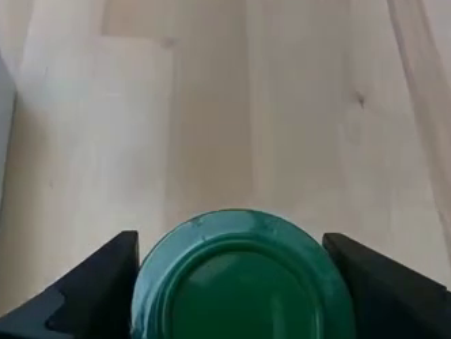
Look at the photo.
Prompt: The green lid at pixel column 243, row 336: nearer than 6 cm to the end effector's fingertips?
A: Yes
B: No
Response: A

